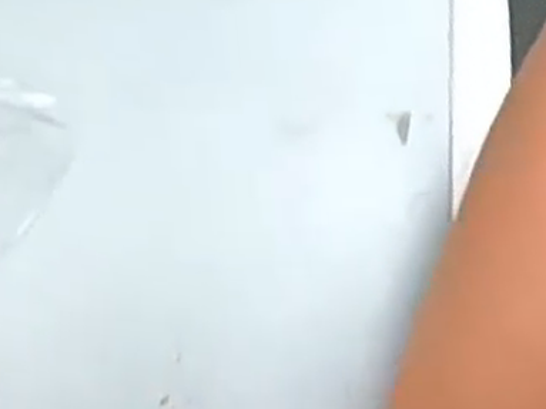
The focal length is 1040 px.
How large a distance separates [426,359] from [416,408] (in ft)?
0.046

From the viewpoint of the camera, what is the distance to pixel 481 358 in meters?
0.303

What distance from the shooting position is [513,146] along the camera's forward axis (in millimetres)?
336

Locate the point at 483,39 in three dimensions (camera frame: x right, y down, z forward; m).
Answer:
(0.122, -0.096, 0.606)

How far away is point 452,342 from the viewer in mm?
305

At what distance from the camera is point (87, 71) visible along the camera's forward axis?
2.446 ft

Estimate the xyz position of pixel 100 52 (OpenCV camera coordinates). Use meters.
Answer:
(-0.124, -0.109, 0.735)

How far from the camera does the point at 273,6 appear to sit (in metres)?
0.731

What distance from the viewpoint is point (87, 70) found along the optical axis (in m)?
0.744

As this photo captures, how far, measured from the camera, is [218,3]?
720mm

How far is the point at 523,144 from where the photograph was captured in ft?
1.095

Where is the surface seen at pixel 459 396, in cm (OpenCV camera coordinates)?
(5.1, 5.2, 29.8)

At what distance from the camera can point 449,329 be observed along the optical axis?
30.7cm

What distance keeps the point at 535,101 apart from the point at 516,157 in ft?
0.068
